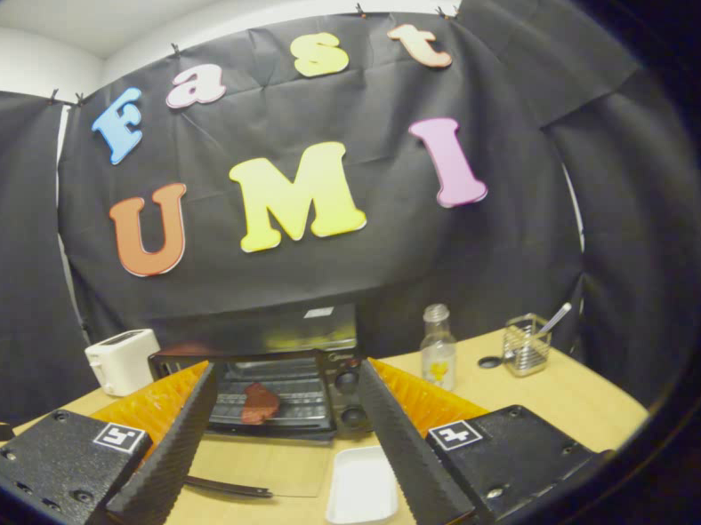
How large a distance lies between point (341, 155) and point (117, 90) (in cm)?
97.6

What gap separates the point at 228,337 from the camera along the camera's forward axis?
17.38 inches

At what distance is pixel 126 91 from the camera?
64.4cm

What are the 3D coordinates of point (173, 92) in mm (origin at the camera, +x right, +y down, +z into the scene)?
(-574, -685, 683)

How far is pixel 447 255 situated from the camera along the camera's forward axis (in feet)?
2.454

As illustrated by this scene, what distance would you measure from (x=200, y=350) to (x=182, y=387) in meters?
0.327

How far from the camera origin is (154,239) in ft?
2.357

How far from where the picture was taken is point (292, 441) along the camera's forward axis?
14.37 inches

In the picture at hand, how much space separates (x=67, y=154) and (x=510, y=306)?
1.657 metres

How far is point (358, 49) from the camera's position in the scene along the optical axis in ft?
2.301

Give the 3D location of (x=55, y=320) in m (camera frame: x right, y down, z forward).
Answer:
(-0.975, 0.249, 0.555)

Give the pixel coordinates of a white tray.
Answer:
[363,486]

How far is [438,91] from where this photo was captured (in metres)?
0.706

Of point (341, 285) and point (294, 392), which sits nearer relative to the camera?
point (294, 392)

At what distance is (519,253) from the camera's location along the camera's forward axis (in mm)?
738

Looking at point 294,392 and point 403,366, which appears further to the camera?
point 403,366

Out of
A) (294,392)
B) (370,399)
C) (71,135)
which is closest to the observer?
(370,399)

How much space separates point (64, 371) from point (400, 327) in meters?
1.199
